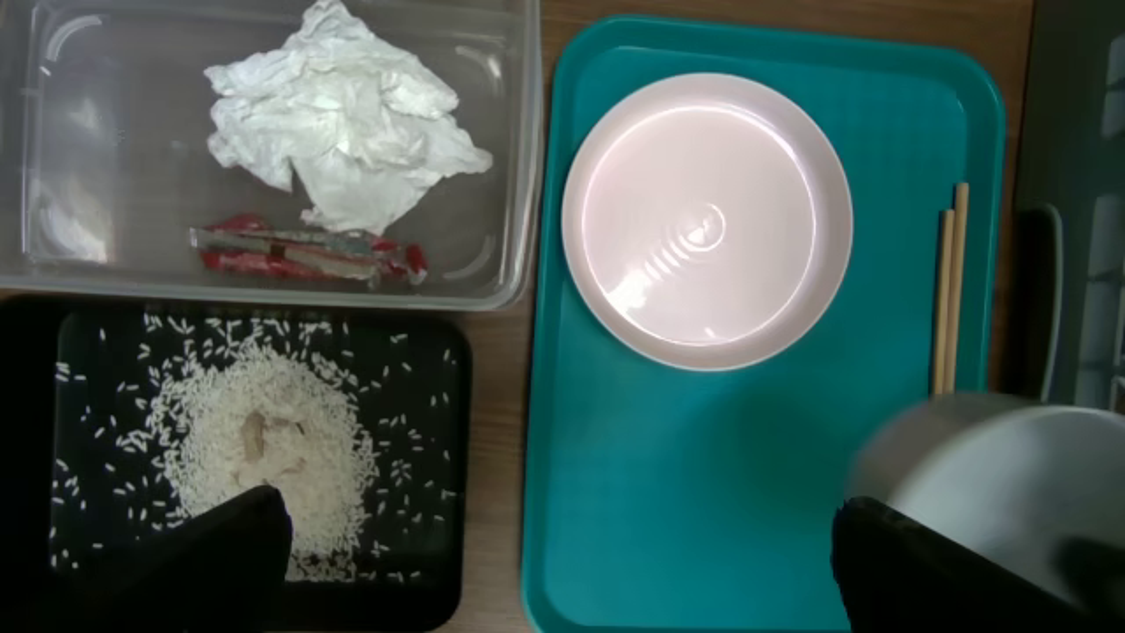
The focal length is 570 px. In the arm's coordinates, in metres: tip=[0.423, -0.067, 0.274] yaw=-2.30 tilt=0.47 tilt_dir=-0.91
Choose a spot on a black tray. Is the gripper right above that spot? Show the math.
Black tray: pixel (384, 603)
Going straight down, the gripper lands at: (522, 370)
Offset right in the picture: about -0.086 m
Offset up in the picture: about -0.151 m
Picture right, in the arm's axes = (cos(yaw), sin(yaw)) = (cos(-2.30), sin(-2.30)) = (-0.666, -0.746)
Picture up, in the arm's axes = (-sin(yaw), cos(yaw)) = (0.746, -0.666)
Move = offset right * picture right + offset up * picture up = -0.086 * (-0.666, -0.746) + (-0.151) * (0.746, -0.666) = (-0.055, 0.165) m
New position = tip + move = (0.423, -0.067) + (-0.055, 0.165) = (0.368, 0.098) m
Length of the move = sqrt((-0.055)^2 + 0.165^2) = 0.174 m
Lined up (within 0.02 m)? 0.174 >= 0.02, so no
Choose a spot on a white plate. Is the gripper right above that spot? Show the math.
White plate: pixel (709, 199)
Going straight down, the gripper lands at: (522, 370)
Offset right in the picture: about 0.121 m
Offset up in the picture: about 0.114 m
Picture right, in the arm's axes = (cos(yaw), sin(yaw)) = (cos(-2.30), sin(-2.30)) = (-0.666, -0.746)
Picture up, in the arm's axes = (-sin(yaw), cos(yaw)) = (0.746, -0.666)
Move = offset right * picture right + offset up * picture up = 0.121 * (-0.666, -0.746) + 0.114 * (0.746, -0.666) = (0.004, -0.166) m
New position = tip + move = (0.423, -0.067) + (0.004, -0.166) = (0.427, -0.233) m
Length of the move = sqrt(0.004^2 + (-0.166)^2) = 0.166 m
Lined up (within 0.02 m)? 0.166 >= 0.02, so no
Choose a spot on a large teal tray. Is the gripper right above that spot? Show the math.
Large teal tray: pixel (689, 463)
Going straight down, the gripper lands at: (522, 370)
Offset right in the picture: about 0.113 m
Offset up in the picture: about -0.062 m
Picture right, in the arm's axes = (cos(yaw), sin(yaw)) = (cos(-2.30), sin(-2.30)) = (-0.666, -0.746)
Picture up, in the arm's axes = (-sin(yaw), cos(yaw)) = (0.746, -0.666)
Move = offset right * picture right + offset up * picture up = 0.113 * (-0.666, -0.746) + (-0.062) * (0.746, -0.666) = (-0.122, -0.043) m
New position = tip + move = (0.423, -0.067) + (-0.122, -0.043) = (0.301, -0.110) m
Length of the move = sqrt((-0.122)^2 + (-0.043)^2) = 0.129 m
Lined up (within 0.02 m)? 0.129 >= 0.02, so no
